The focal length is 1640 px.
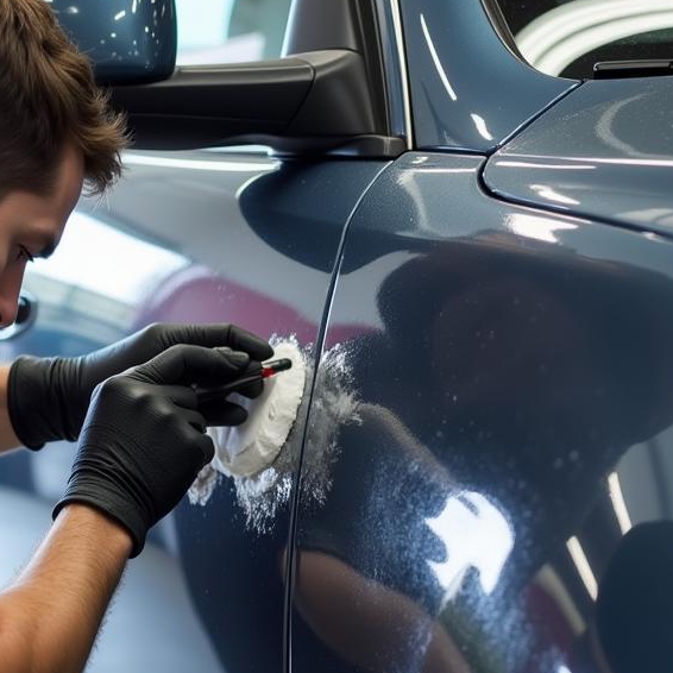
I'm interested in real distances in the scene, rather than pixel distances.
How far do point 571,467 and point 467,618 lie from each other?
109mm

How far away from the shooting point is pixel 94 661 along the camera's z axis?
1389 millimetres

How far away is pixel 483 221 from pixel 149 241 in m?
0.48

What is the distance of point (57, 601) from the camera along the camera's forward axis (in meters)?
1.20

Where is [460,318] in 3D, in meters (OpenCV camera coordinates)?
(0.08, -0.01, 1.01)

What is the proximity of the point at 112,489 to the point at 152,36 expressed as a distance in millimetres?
356

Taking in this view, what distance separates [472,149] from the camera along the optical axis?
1.16 meters

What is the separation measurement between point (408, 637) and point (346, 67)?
513 mm

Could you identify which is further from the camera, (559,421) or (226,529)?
(226,529)

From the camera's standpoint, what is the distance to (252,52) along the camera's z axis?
160 centimetres

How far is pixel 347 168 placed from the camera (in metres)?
1.27

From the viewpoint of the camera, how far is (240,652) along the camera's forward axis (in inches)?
45.7

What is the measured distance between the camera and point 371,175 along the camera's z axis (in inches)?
48.2

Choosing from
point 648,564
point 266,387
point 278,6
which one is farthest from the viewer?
point 278,6

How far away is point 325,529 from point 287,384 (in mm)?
141

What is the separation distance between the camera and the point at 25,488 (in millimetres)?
1576

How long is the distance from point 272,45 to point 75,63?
265 millimetres

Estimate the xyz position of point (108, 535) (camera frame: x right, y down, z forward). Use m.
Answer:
(-0.18, 0.15, 1.25)

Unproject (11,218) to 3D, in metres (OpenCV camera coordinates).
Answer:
(-0.28, -0.10, 1.40)

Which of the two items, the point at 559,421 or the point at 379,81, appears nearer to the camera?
the point at 559,421

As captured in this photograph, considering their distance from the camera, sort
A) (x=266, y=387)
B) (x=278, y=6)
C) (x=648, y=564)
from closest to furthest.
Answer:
1. (x=648, y=564)
2. (x=266, y=387)
3. (x=278, y=6)

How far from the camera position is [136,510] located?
126 centimetres
